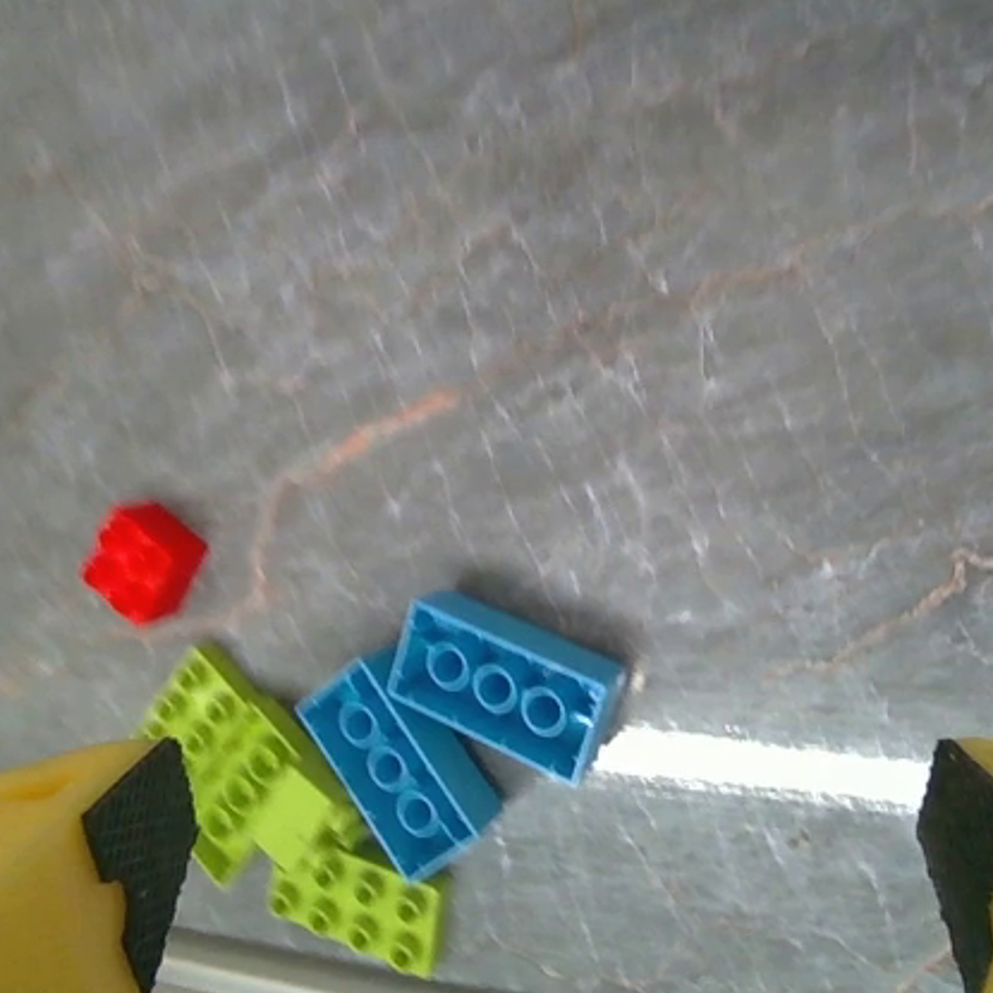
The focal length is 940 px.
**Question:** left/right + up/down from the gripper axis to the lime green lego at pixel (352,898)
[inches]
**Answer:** In the gripper's frame, pointing the fingers straight at the lime green lego at pixel (352,898) calls for a shift of 2.6 in left and 7.8 in down.

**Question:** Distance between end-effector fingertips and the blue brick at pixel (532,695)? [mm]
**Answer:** About 176 mm straight-line.

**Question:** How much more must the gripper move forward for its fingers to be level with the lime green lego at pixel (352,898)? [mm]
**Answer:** Roughly 137 mm.

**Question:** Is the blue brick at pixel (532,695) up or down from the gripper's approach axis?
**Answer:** For pointing at the blue brick at pixel (532,695), the required vertical shift in the tool frame is down.

